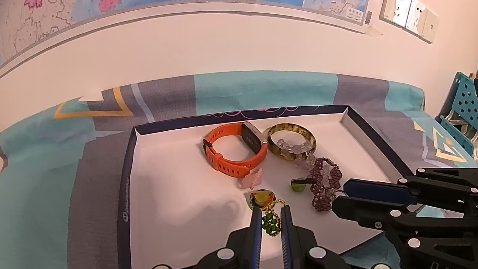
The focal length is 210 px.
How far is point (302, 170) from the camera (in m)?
0.224
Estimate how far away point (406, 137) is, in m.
0.328
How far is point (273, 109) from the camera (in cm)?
26.0
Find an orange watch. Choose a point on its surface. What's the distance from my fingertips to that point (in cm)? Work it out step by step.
Where the fingertips would meet: at (269, 213), depth ≈ 13.1 cm
Orange watch: at (237, 168), depth ≈ 20.0 cm
Ahead = object depth - fingertip depth = 20.0 - 13.1 = 6.9 cm
Right of the fingertips ≈ -3.0 cm
Down from the fingertips ≈ -2.5 cm
Total distance = sqrt(ahead^2 + right^2 + down^2) = sqrt(6.9^2 + (-3.0)^2 + (-2.5)^2) = 7.9 cm
